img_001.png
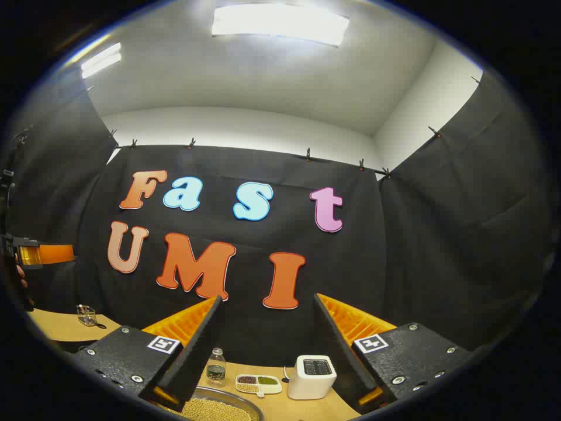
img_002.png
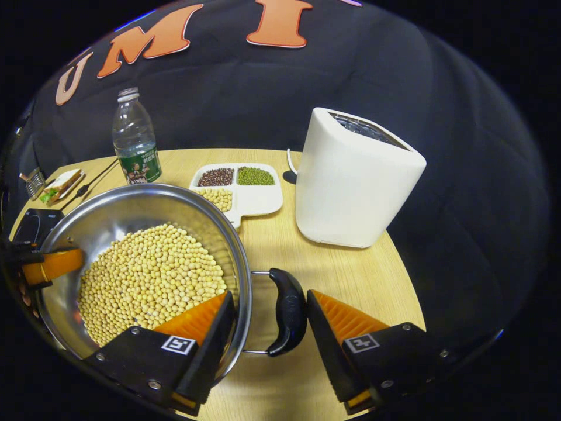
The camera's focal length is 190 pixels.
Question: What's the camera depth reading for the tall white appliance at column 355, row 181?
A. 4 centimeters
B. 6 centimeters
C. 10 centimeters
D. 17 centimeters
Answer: D.

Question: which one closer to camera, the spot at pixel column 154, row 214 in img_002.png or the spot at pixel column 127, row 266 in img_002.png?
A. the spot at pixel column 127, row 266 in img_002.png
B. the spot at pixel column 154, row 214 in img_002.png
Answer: A.

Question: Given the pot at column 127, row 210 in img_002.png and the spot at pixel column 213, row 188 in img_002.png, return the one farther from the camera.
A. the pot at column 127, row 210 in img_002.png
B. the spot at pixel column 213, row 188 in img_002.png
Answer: B.

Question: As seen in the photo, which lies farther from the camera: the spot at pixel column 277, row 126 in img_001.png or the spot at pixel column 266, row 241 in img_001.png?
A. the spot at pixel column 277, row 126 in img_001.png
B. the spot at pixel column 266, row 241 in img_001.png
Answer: A.

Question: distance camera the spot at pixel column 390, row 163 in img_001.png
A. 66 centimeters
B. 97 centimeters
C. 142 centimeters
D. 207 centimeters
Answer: D.

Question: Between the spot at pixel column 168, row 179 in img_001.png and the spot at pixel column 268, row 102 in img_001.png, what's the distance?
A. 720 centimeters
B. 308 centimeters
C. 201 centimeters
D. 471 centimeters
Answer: C.

